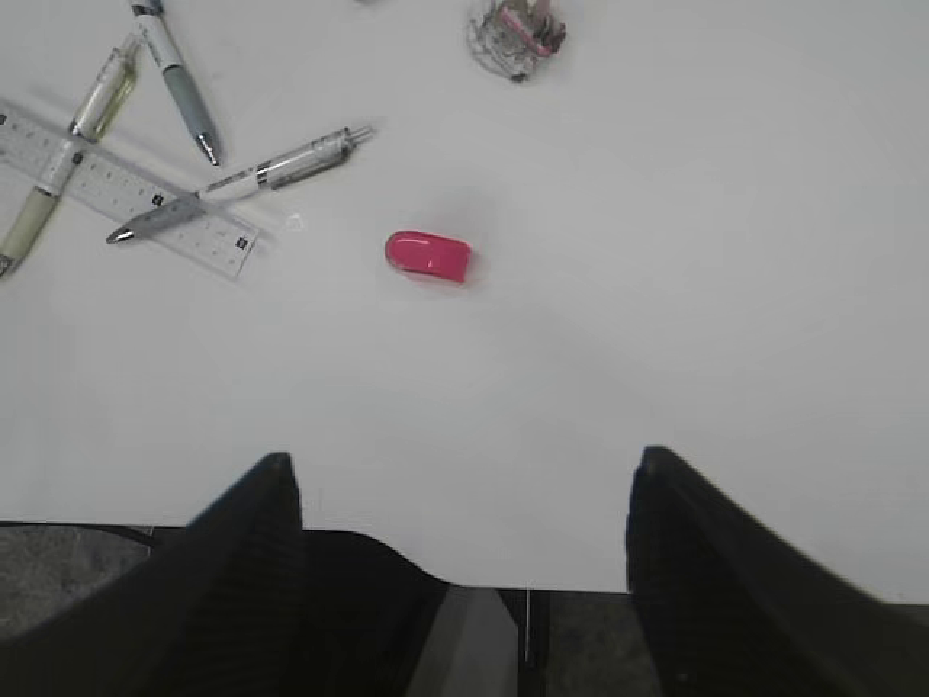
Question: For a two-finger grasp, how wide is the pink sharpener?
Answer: 19 mm.

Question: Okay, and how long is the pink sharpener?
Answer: 42 mm.

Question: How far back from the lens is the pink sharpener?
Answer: 323 mm.

